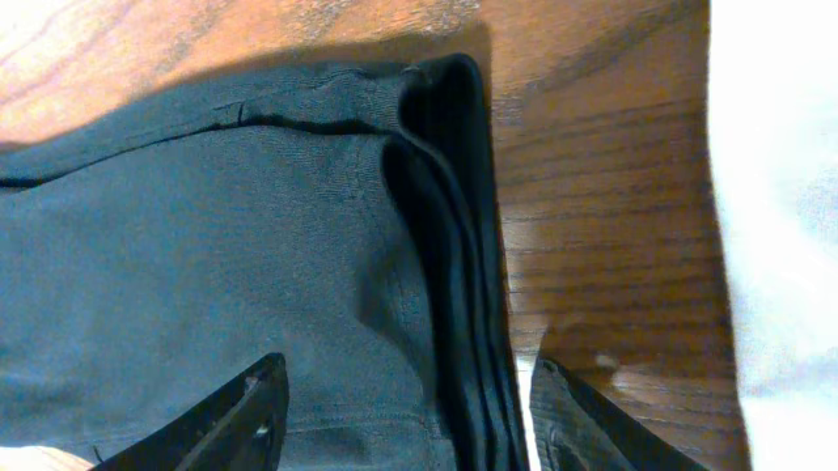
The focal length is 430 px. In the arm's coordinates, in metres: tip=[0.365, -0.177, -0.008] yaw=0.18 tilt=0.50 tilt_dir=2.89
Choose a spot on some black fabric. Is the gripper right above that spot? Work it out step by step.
Black fabric: pixel (254, 220)
Where the gripper would land: (432, 369)
Gap right in the image ≈ -0.059 m
Gap up in the image ≈ 0.030 m
Image right, in the arm's axes = (cos(yaw), sin(yaw)) = (cos(0.18), sin(0.18)) = (0.984, 0.179)
Image up, in the arm's axes = (-sin(yaw), cos(yaw)) = (-0.179, 0.984)
Move = gap right * image right + gap up * image up = -0.059 * (0.984, 0.179) + 0.030 * (-0.179, 0.984) = (-0.063, 0.019) m
New position = tip + move = (0.365, -0.177) + (-0.063, 0.019) = (0.302, -0.158) m
Distance to move = sqrt((-0.063)^2 + 0.019^2) = 0.066 m
Lined up (within 0.02 m)? 0.066 >= 0.02, so no
